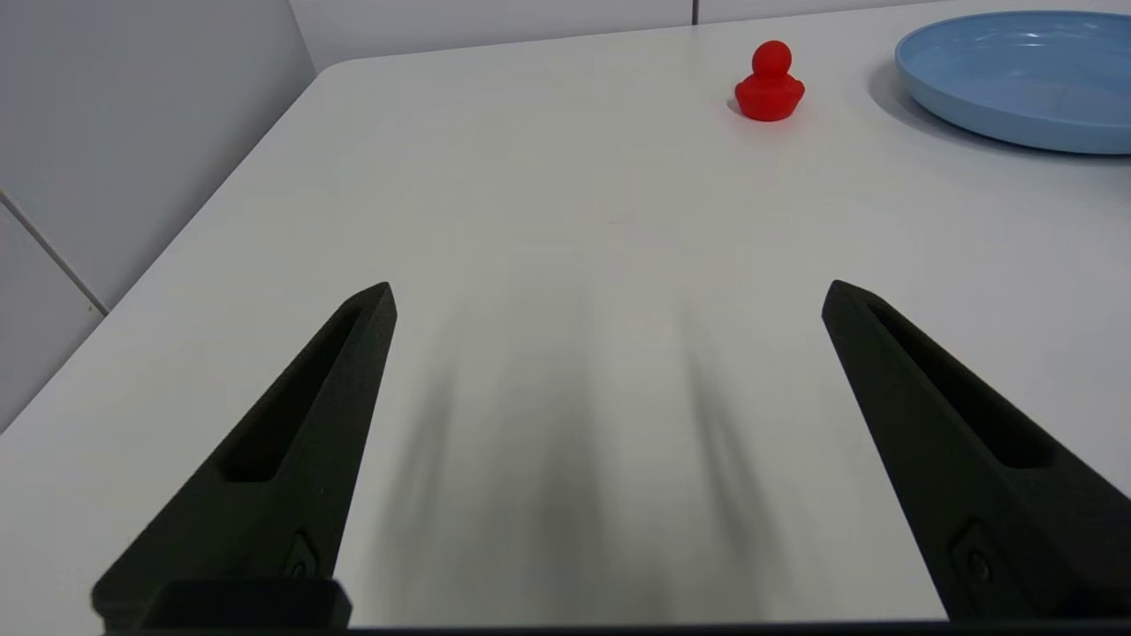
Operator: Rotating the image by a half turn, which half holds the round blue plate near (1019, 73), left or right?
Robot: left
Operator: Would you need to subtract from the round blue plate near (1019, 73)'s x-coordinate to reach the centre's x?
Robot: yes
